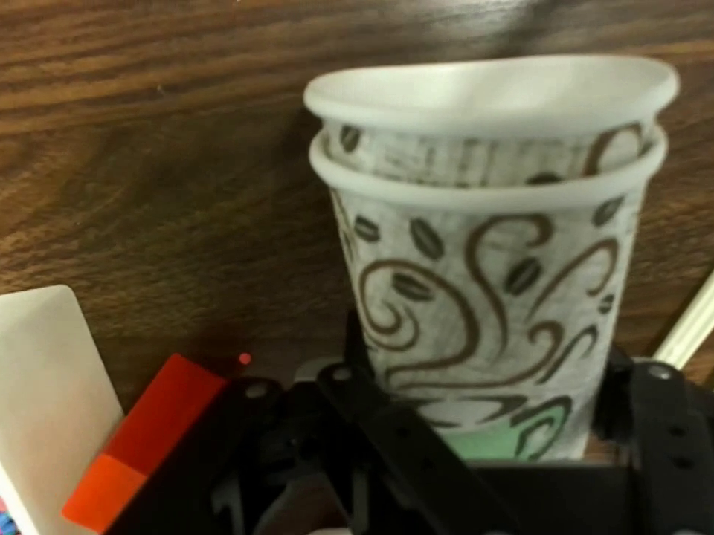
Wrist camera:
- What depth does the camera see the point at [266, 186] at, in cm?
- 18.4cm
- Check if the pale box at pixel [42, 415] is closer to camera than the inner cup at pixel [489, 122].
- nope
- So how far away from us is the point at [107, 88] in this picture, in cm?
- 17.5cm
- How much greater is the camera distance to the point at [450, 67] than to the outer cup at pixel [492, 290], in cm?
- 5.6cm
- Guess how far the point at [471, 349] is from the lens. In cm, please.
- 11.5cm
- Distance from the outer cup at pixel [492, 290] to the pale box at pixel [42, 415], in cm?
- 15.1cm
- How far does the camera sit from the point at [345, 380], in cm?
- 12.1cm
